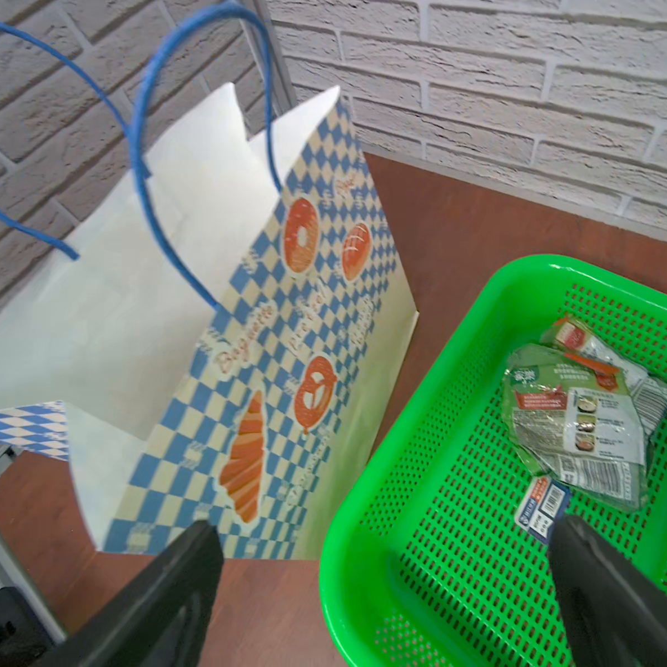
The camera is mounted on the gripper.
Query: Would the fingers be to the right of the checked paper bag at <276, 357> in this picture?
A) Yes
B) No
Result: A)
Query: Does pushing the gripper 0.25 meters ahead make its fingertips undershoot the checked paper bag at <276, 357>?
A) No
B) Yes
Result: A)
Query: Which direction must the small barcode sticker at <542, 507> be moved, horizontally, to be centred in the photograph?
A) left
B) right
Result: A)
Query: Is it true that advancing the gripper 0.1 meters would make its fingertips overshoot the small barcode sticker at <542, 507>?
A) No
B) Yes
Result: A)
Query: quick one: in the image, would the small barcode sticker at <542, 507> go down or up to get to the checked paper bag at <276, 357>?
A) up
B) down
Result: A)
